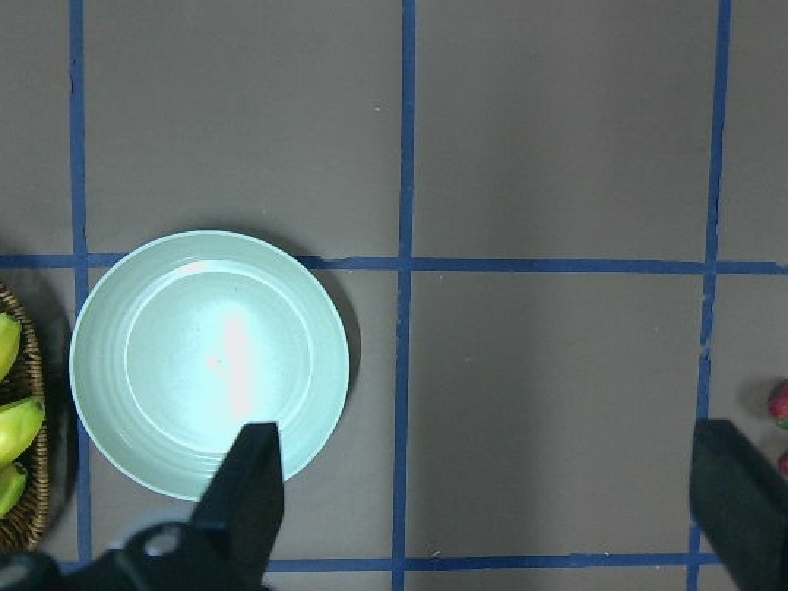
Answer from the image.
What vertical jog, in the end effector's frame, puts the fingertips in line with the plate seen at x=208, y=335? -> down 3.1 in
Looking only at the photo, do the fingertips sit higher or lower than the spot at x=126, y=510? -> higher
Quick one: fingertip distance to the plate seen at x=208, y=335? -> 15.3 in
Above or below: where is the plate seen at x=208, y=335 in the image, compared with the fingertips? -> above
